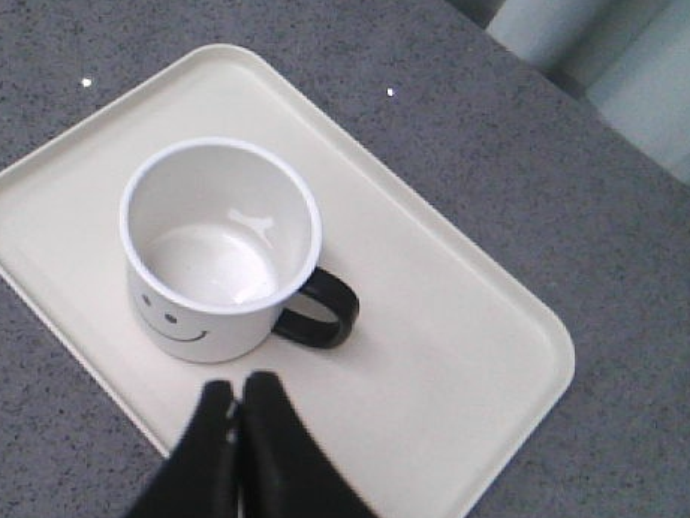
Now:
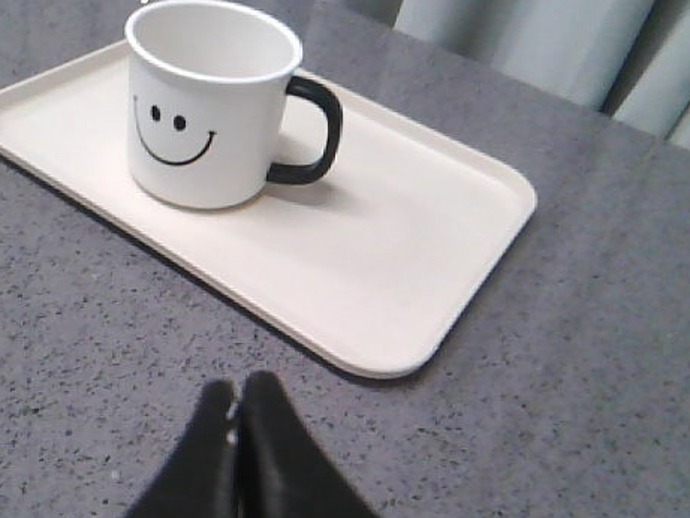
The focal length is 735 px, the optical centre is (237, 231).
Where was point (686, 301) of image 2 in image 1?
out of view
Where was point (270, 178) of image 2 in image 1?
[276, 331]
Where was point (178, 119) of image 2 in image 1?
[169, 316]
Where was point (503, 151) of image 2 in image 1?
[563, 265]
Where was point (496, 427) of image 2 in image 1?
out of view
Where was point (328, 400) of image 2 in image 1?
out of view
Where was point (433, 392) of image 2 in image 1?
out of view
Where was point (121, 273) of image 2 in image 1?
[100, 446]
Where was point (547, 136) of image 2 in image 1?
[623, 240]
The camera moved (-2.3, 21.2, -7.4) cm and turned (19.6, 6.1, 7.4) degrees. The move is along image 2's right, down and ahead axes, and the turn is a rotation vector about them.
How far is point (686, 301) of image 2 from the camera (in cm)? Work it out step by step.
Match in image 1: out of view, so can't triangulate
Depth: about 42.7 cm
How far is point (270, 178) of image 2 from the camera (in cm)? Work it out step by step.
Match in image 1: (276, 331)
Lens distortion: small
With the camera's turn undone = (276, 331) rotated by (-19.6, -6.1, -7.4) degrees = (229, 609)
Disparity in y = 609 - 178 = 431 px
Pixels from centre = 609 - 231 = 378 px
Depth = (focal length * move down - pixels from centre * move ahead) / disparity = (735 * 21.2 - 378 * (-7.4)) / 431 = (15582 - (-2797.2)) / 431 = 18379.2 / 431 = 42.6 cm
